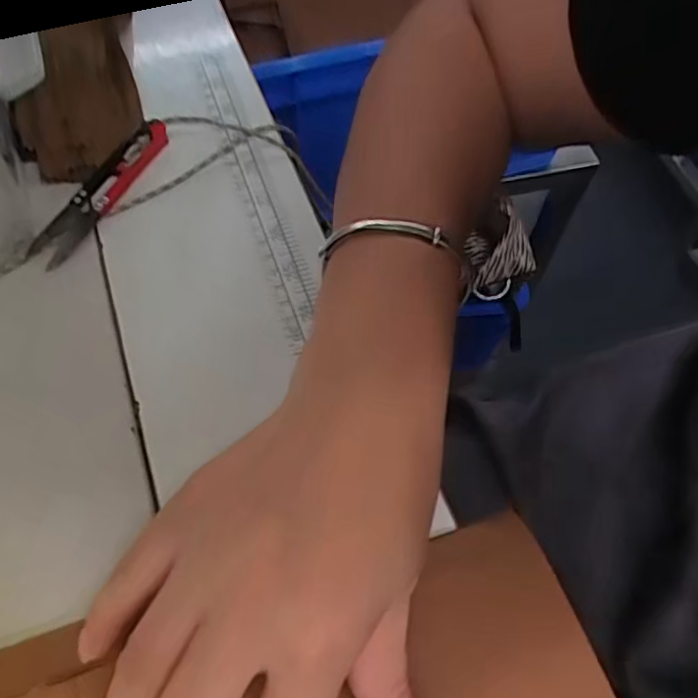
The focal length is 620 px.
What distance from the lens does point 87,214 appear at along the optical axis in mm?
320

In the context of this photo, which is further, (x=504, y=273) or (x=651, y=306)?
(x=651, y=306)

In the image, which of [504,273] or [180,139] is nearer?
[180,139]

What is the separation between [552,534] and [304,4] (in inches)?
20.31

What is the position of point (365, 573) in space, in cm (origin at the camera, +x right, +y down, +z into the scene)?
(0.5, 6.5, 18.0)

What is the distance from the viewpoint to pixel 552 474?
1.308 ft

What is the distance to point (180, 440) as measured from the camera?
0.264 m

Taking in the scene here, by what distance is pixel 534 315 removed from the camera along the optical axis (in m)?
1.293

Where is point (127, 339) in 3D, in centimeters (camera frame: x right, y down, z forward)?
(-10.4, -0.4, 28.9)

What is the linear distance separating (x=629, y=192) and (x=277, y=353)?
3.001 ft

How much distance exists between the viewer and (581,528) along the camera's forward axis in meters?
0.378

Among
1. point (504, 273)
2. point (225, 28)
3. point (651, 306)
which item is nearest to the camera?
point (225, 28)

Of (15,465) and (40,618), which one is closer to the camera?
(40,618)

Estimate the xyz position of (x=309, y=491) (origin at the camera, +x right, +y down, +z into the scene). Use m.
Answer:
(-0.012, 0.043, 0.189)

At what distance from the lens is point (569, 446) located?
407 mm

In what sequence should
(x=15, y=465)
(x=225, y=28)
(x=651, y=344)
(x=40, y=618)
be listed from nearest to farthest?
(x=40, y=618) < (x=15, y=465) < (x=225, y=28) < (x=651, y=344)

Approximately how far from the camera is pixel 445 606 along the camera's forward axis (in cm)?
23.2

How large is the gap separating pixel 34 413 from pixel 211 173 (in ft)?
0.502

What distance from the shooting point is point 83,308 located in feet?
0.974

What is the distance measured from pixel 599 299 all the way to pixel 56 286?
4.000 feet

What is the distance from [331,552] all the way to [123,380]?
0.146 meters

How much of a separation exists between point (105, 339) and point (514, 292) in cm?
60.2

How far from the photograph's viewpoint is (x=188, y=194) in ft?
1.072
